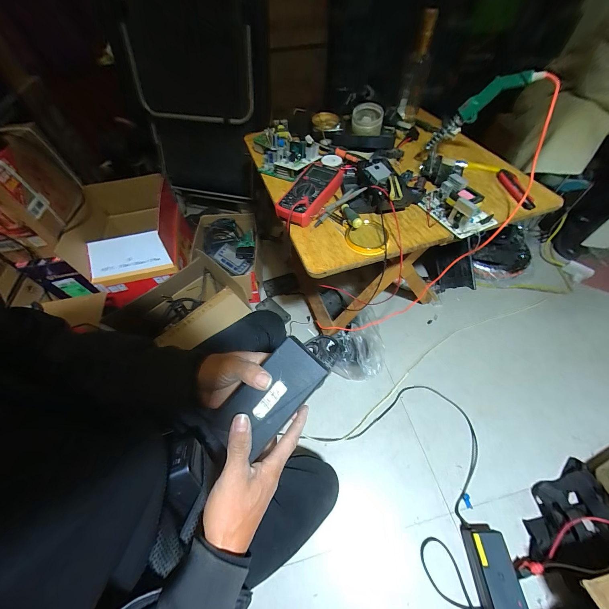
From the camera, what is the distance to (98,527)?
208 millimetres

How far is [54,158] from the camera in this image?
824mm

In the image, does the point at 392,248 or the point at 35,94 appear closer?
the point at 392,248

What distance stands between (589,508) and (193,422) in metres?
1.043

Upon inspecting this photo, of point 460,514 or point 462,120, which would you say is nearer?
point 462,120

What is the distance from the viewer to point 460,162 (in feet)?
2.255

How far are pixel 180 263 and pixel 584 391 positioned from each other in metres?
1.511

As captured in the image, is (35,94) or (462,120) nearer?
(462,120)

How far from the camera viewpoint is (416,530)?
69.8 cm

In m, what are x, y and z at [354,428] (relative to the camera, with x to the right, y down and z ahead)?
(0.163, 0.407, 0.842)

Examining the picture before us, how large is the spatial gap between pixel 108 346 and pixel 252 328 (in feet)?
1.055

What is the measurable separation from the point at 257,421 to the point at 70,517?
0.166 meters

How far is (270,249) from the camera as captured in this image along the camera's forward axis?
1.267 meters

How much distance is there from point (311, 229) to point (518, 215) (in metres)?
0.473

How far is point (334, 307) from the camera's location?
1089 mm

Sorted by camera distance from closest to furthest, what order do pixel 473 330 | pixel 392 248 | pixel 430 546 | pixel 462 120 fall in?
pixel 392 248, pixel 462 120, pixel 430 546, pixel 473 330

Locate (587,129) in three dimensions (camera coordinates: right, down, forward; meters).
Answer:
(0.885, -0.548, 0.804)

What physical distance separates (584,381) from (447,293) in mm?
528

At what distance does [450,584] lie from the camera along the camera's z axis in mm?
631

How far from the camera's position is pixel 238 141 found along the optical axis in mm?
977

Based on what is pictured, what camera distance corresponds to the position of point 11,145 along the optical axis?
2.269 ft

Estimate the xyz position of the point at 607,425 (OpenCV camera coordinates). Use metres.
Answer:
(0.956, 0.381, 0.812)

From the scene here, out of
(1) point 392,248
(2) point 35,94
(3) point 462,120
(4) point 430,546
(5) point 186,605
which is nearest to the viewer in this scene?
(5) point 186,605
